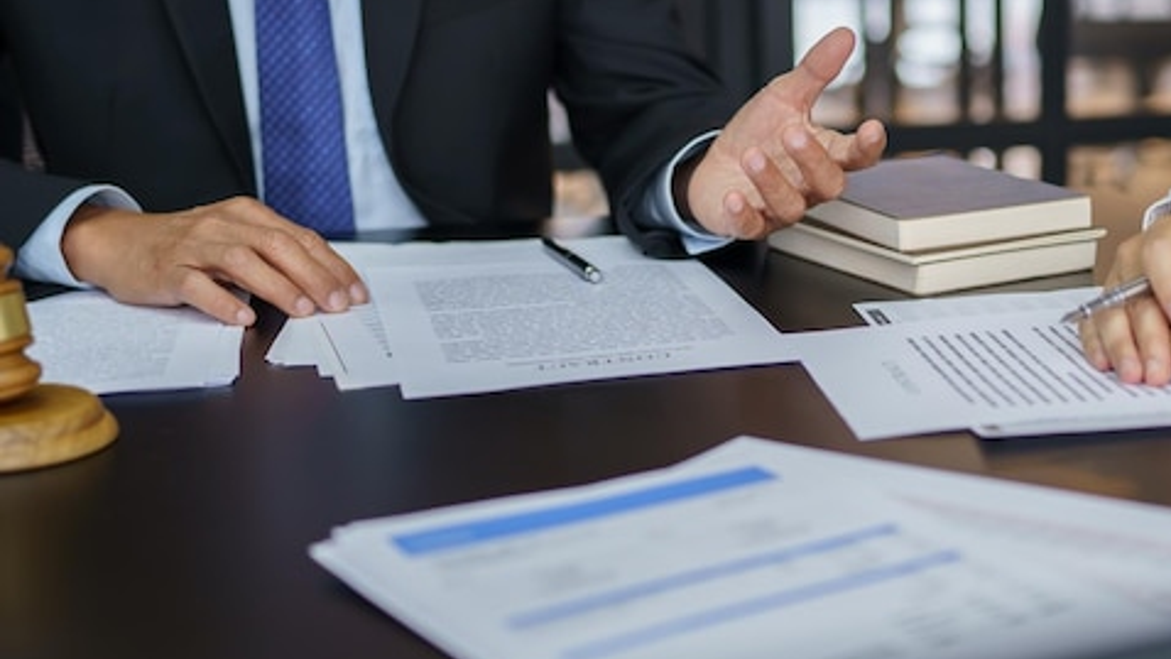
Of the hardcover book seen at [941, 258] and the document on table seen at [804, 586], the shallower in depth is the document on table.
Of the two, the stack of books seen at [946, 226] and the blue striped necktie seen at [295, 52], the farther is the blue striped necktie.
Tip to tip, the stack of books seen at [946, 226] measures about 21 centimetres.
